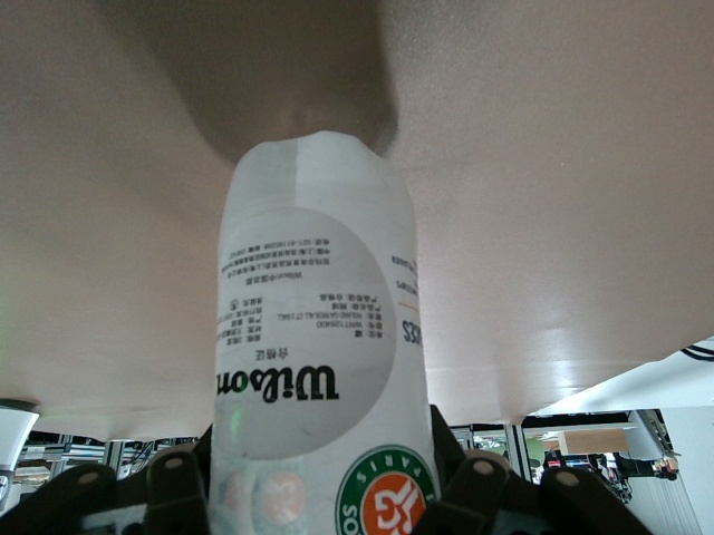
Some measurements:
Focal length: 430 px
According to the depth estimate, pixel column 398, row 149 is 7.0 inches from the camera.
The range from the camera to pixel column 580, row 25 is 5.2 inches.
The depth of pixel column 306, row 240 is 4.7 inches.
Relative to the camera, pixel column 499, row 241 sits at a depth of 9.9 inches.
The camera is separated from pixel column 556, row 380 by 26.4 inches.
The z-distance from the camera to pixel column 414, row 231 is 5.8 inches.
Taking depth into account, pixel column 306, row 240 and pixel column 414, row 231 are 1.7 inches apart.
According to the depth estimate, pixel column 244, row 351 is 4.4 inches from the camera.
